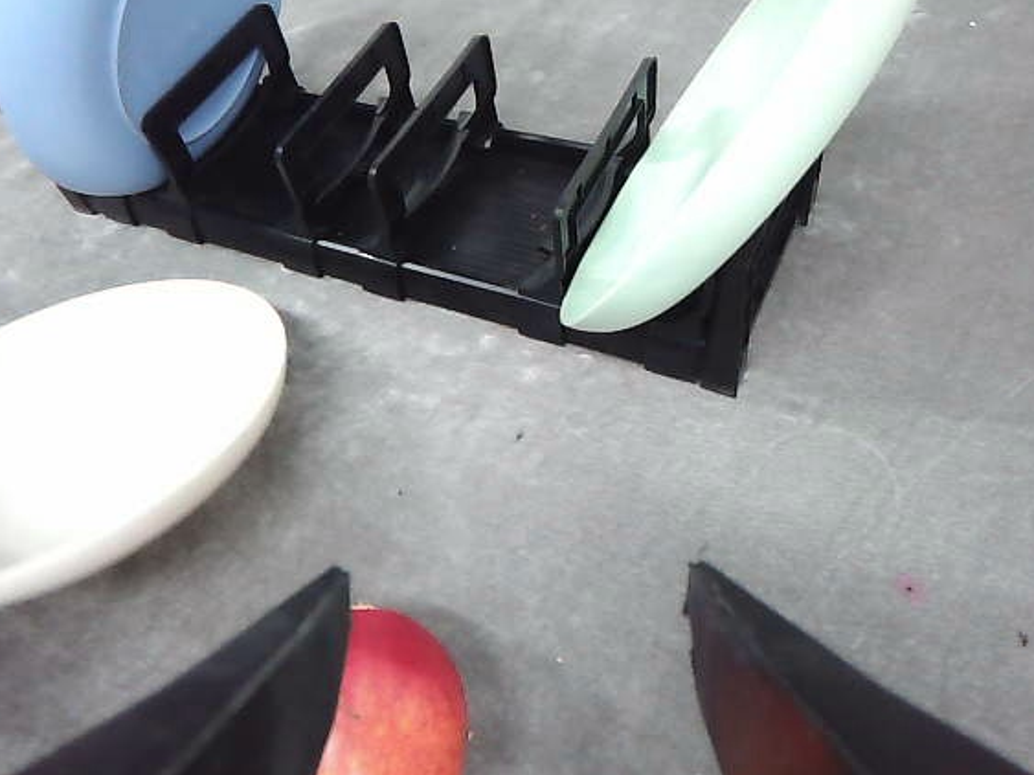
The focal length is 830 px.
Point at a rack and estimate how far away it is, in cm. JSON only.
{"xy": [403, 199], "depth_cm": 38.2}
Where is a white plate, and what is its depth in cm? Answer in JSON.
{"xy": [78, 428], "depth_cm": 38.4}
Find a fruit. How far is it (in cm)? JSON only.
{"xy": [395, 753], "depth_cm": 23.0}
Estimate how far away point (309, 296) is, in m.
0.424
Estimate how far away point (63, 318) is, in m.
0.401
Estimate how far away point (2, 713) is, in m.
0.318
